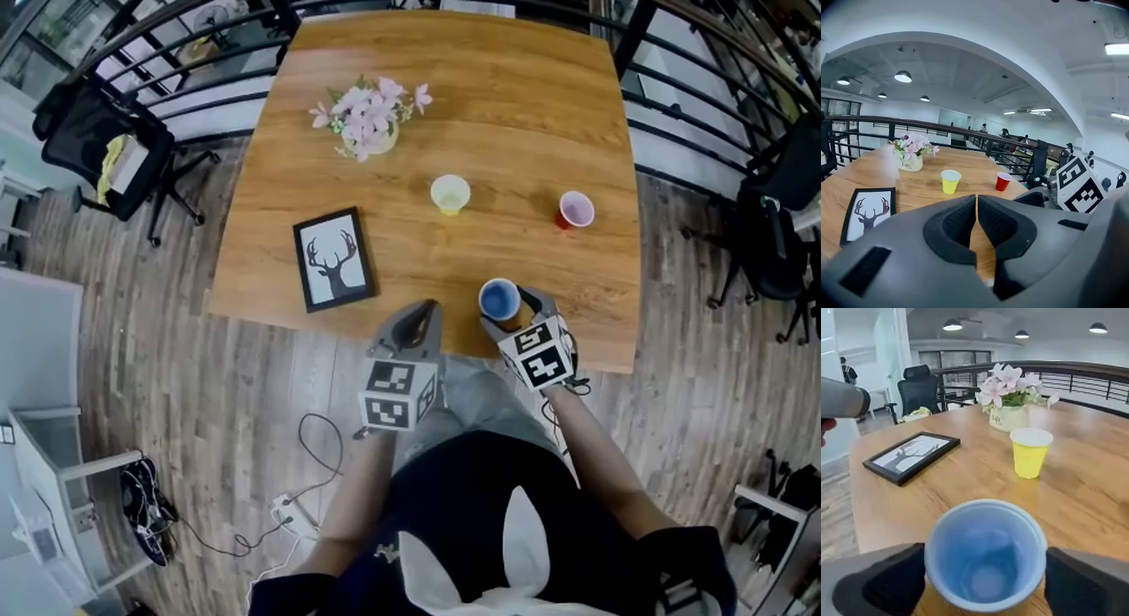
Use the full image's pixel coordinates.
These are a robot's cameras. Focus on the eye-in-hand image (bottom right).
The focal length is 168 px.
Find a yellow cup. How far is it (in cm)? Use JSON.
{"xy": [1029, 450], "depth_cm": 26.9}
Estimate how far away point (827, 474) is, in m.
1.860
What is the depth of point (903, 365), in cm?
231.7
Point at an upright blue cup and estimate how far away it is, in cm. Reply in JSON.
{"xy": [985, 558], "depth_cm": 11.0}
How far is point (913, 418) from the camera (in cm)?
171.8
